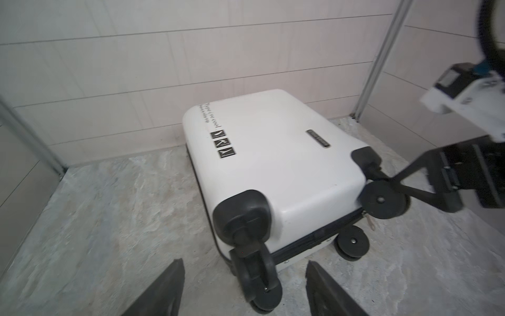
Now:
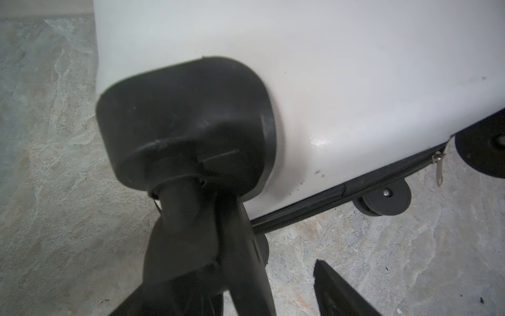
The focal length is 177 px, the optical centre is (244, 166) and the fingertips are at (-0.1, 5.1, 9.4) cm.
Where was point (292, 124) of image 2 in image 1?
[275, 206]
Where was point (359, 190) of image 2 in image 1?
[323, 235]
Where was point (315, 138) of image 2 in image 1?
[282, 210]
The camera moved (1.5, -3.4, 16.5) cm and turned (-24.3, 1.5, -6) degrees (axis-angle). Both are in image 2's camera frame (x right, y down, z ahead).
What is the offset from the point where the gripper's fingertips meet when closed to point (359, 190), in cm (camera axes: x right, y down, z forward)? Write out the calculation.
Match in image 1: (323, 235)
Lens distortion: small
Without the rotation = (323, 235) rotated by (24.3, -1.5, 6) degrees = (309, 163)
Parallax in x = 309 − 359 = -50 px
Pixels from centre = 309 − 244 = 65 px
Depth = (focal length × move right − pixels from centre × move ahead) / parallax = (177 × 1.5 − 65 × 16.5) / (-50) = (265.5 − 1072.5) / (-50) = -807 / (-50) = 16.1 cm
Right of the camera ≈ 10.5 cm
Down from the camera ≈ 2.0 cm
From the fingertips = (right, down, depth) − fingertips = (10.5, 2.0, 16.1) − (-0.1, 5.1, 9.4) = (10.6, -3.1, 6.7) cm
Between the fingers? no
